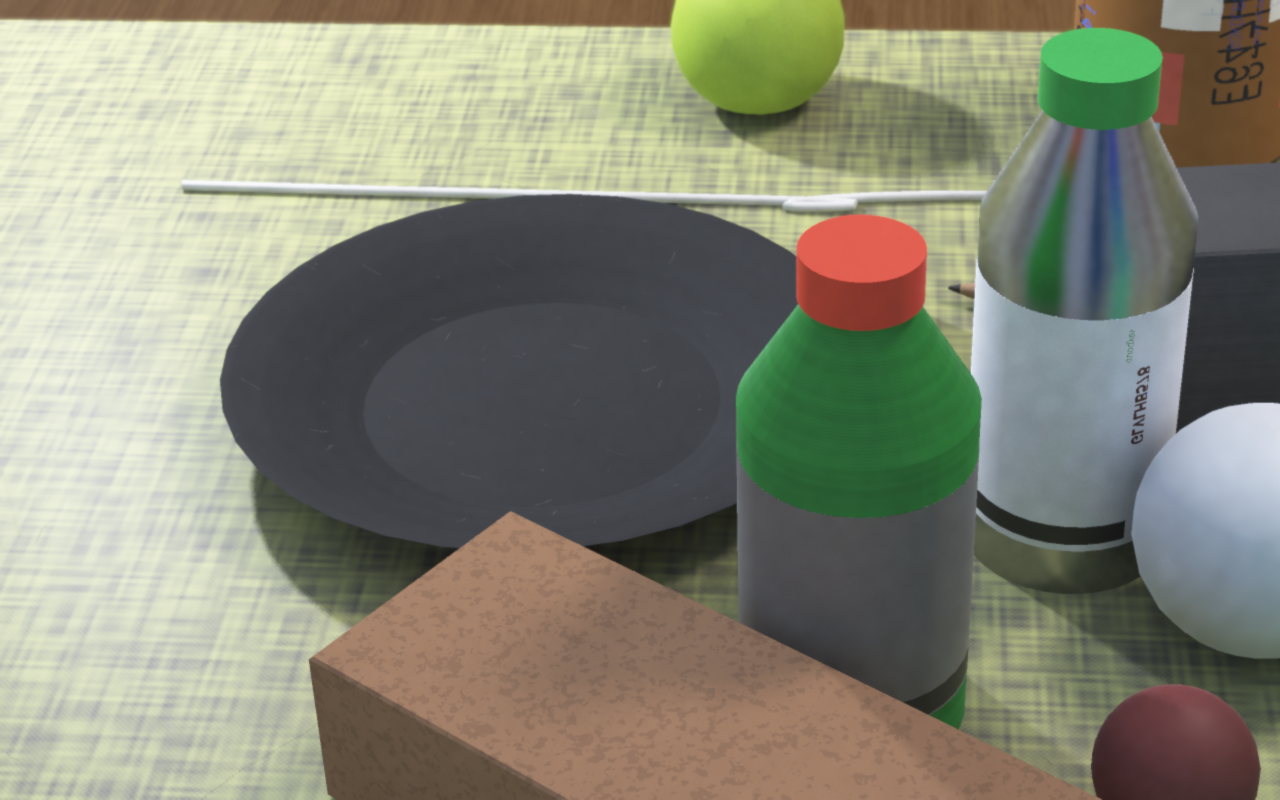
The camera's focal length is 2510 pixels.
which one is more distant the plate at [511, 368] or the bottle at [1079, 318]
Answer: The plate.
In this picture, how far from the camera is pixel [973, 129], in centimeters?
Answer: 91 centimeters or so.
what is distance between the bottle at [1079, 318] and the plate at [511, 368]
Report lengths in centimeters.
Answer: Approximately 21 centimeters.
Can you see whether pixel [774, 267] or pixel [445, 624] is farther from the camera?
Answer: I'd go with pixel [774, 267].
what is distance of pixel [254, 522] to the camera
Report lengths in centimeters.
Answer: The camera is 73 centimeters from pixel [254, 522].
